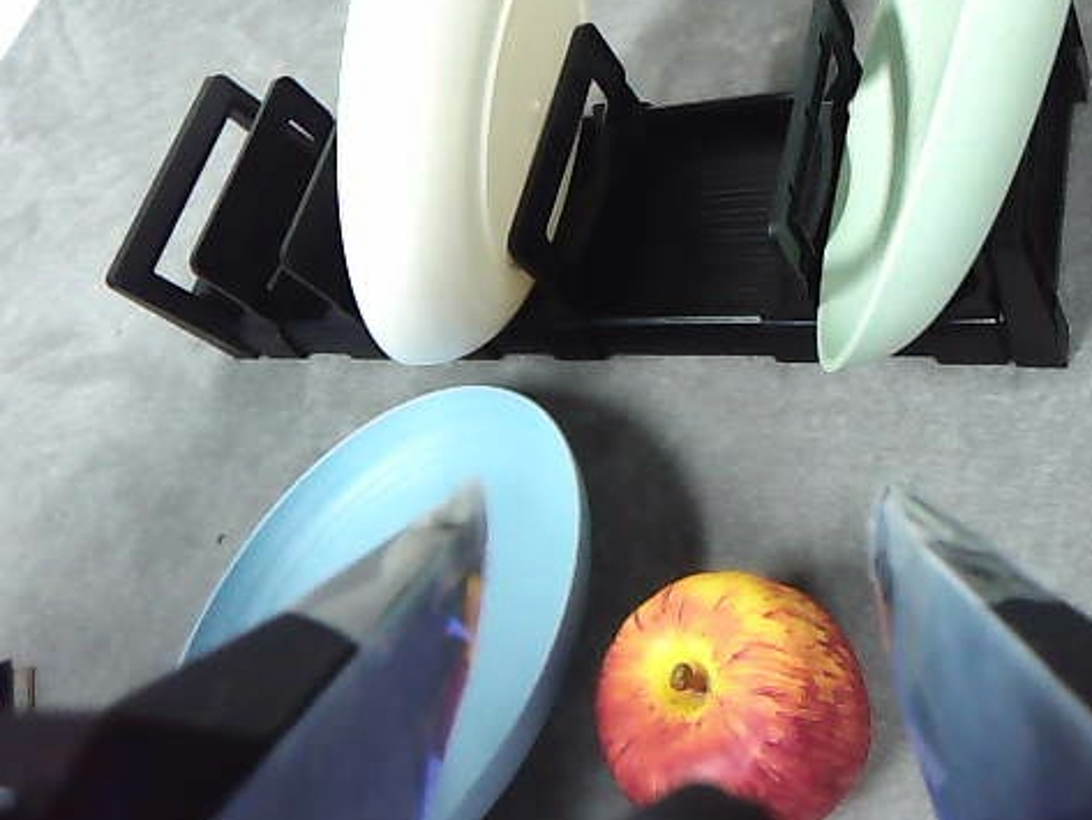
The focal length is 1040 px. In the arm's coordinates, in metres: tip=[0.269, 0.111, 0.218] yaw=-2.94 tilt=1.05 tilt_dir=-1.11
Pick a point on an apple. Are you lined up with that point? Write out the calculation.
Apple: at (728, 682)
Where the gripper would land if lowered vertically: (983, 810)
Offset right in the image ≈ -0.049 m
Offset up in the image ≈ 0.022 m
Image right, in the arm's axes = (cos(yaw), sin(yaw)) = (cos(-2.94), sin(-2.94)) = (-0.980, -0.200)
Image up, in the arm's axes = (-sin(yaw), cos(yaw)) = (0.200, -0.980)
Move = offset right × image right + offset up × image up = -0.049 × (-0.980, -0.200) + 0.022 × (0.200, -0.980) = (0.052, -0.012) m
Target = tip + move = (0.269, 0.111) + (0.052, -0.012) = (0.321, 0.099) m
Distance to move = √(0.052² + (-0.012)²) = 0.053 m
Lined up (within 0.02 m)? 0.053 ≥ 0.02, so no
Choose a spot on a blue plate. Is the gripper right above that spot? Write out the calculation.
Blue plate: at (451, 440)
Where the gripper would land if lowered vertically: (983, 810)
Offset right in the image ≈ -0.182 m
Offset up in the image ≈ 0.144 m
Image right, in the arm's axes = (cos(yaw), sin(yaw)) = (cos(-2.94), sin(-2.94)) = (-0.980, -0.200)
Image up, in the arm's axes = (-sin(yaw), cos(yaw)) = (0.200, -0.980)
Move = offset right × image right + offset up × image up = -0.182 × (-0.980, -0.200) + 0.144 × (0.200, -0.980) = (0.207, -0.105) m
Target = tip + move = (0.269, 0.111) + (0.207, -0.105) = (0.476, 0.006) m
Distance to move = √(0.207² + (-0.105)²) = 0.232 m
Lined up (within 0.02 m)? 0.232 ≥ 0.02, so no
